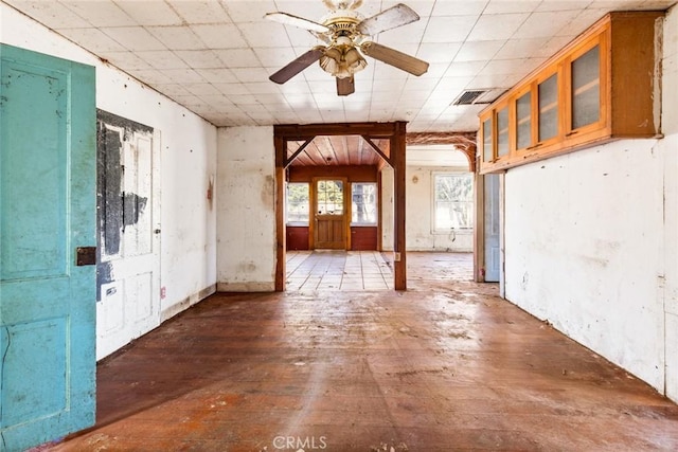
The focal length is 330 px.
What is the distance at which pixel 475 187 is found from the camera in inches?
231

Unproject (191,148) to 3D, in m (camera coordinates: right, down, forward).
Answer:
(-1.97, -1.03, 4.47)

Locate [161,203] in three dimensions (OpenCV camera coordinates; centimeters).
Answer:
(-200, -25, 376)

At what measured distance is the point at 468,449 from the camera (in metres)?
1.73

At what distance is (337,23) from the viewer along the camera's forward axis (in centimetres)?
183

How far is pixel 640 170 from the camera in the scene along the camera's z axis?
94.2 inches

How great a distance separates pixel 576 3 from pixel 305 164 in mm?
8469

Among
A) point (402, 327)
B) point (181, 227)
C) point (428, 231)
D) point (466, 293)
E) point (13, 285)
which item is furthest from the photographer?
point (428, 231)

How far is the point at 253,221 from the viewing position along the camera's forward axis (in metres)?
5.27

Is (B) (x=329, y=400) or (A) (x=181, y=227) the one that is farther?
(A) (x=181, y=227)

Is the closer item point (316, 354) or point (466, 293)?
point (316, 354)

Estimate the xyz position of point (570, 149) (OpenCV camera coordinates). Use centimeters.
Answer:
(201, -66, 290)

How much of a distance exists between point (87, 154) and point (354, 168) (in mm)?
8866

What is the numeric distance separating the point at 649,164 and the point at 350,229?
8436 millimetres

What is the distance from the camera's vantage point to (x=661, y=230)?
2.23 m

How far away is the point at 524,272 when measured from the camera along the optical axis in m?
4.16

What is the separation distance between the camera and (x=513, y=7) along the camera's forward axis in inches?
87.7

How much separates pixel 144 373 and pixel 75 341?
0.89 m

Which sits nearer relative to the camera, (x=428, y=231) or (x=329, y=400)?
(x=329, y=400)

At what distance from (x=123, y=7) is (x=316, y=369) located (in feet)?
9.44

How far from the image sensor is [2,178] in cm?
168

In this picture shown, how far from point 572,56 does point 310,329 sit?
342cm

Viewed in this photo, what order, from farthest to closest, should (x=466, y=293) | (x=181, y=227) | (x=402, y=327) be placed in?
(x=466, y=293), (x=181, y=227), (x=402, y=327)
